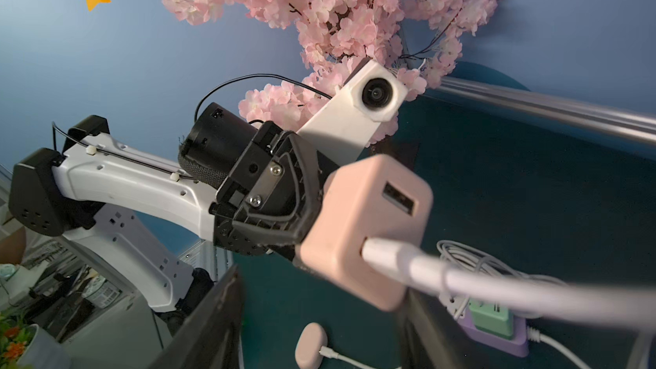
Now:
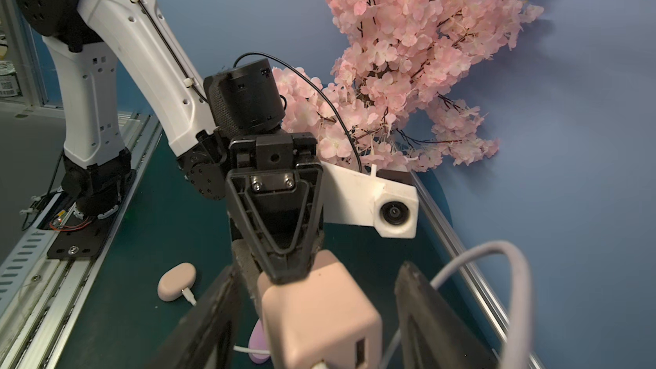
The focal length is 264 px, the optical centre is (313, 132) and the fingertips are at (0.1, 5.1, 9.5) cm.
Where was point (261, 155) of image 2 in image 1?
[241, 177]
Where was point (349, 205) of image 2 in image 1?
[344, 137]
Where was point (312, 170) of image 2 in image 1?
[285, 141]
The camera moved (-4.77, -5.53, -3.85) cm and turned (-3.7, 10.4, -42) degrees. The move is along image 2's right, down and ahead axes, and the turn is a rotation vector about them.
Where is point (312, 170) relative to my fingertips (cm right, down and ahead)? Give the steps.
Same point in image 1: (285, 141)
Lens distortion: small
With the camera's turn undone = (285, 141) rotated by (3.7, -10.4, 42) degrees = (247, 86)
Parallax in y = 86 - 170 = -84 px
Pixels from centre = 86 - 132 = -46 px
Depth = (focal length · move down - pixels from centre · move ahead) / parallax = (264 · (-5.53) - (-46) · (-3.85)) / (-84) = (-1459.92 - 177.1) / (-84) = -1637.02 / (-84) = 19.5 cm
Right of the camera ≈ -0.1 cm
Down from the camera ≈ 2.6 cm
From the fingertips = (right, down, depth) - fingertips = (-0.1, 2.6, 19.5) - (0.1, 5.1, 9.5) = (-0.2, -2.5, 10.0) cm
Between the fingers? no
